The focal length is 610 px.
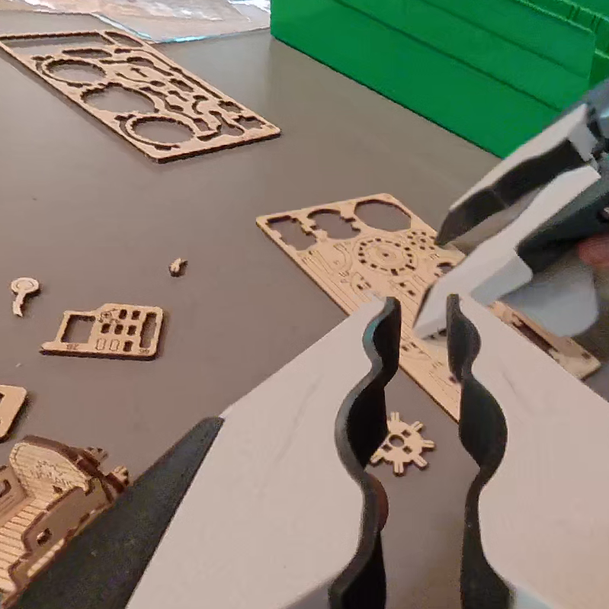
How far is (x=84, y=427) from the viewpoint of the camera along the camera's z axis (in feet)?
0.725

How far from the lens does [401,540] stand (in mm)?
195

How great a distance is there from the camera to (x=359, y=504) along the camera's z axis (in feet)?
0.255

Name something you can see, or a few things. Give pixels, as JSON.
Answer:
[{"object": "small gear", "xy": [400, 443]}]

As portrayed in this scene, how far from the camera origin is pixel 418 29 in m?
0.446

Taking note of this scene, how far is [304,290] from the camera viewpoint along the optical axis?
29.3cm

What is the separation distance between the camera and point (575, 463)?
79mm

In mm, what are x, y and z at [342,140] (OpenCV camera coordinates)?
(30, -106, 421)

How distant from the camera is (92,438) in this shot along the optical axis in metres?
0.217

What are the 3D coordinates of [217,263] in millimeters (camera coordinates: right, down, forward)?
(-36, -17, 301)

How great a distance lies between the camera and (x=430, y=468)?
0.719 ft
